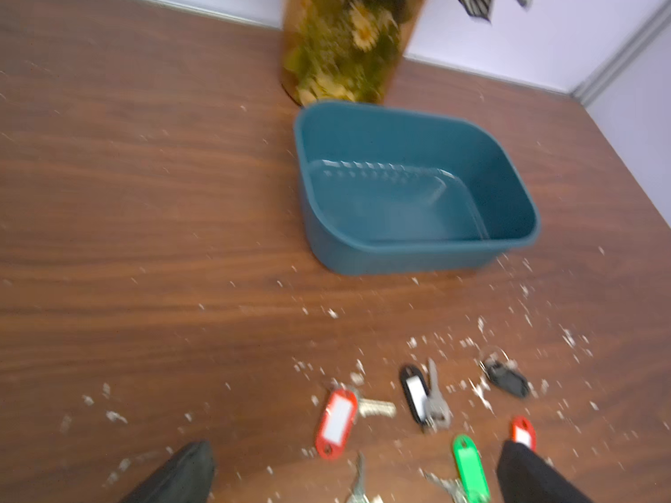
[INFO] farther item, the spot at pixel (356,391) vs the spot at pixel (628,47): The spot at pixel (628,47).
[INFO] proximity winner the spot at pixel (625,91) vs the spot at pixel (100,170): The spot at pixel (100,170).
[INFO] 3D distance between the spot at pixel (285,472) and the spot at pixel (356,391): 7 centimetres.
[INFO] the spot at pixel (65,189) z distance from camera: 26 centimetres.
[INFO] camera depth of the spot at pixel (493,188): 36 centimetres.
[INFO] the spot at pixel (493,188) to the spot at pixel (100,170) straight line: 40 centimetres.
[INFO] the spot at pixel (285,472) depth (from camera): 20 centimetres.
